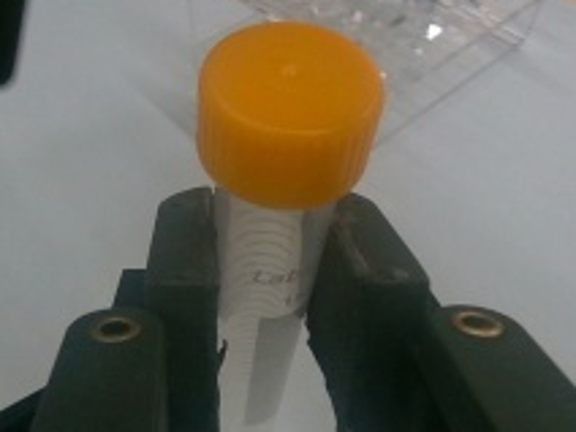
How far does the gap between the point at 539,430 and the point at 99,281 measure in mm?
186

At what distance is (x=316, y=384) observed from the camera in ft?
0.650

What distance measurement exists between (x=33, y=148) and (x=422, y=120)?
179mm

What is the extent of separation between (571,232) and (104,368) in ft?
0.745

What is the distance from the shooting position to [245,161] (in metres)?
0.056

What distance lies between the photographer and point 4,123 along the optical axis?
268 mm

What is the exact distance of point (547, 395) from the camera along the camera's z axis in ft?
0.209

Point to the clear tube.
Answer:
(262, 327)

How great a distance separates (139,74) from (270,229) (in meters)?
0.252

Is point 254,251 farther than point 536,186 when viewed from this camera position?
No

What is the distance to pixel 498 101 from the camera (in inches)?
11.63

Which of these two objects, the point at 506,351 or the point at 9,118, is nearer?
the point at 506,351

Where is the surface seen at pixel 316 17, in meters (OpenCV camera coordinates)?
(0.009, -0.068, 0.209)

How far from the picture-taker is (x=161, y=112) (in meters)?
0.279

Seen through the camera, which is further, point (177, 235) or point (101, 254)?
point (101, 254)

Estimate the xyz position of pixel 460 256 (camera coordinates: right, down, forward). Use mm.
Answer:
(65, 16, 236)

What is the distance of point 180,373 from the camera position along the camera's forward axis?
0.246 feet

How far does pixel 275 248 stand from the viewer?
0.070 metres
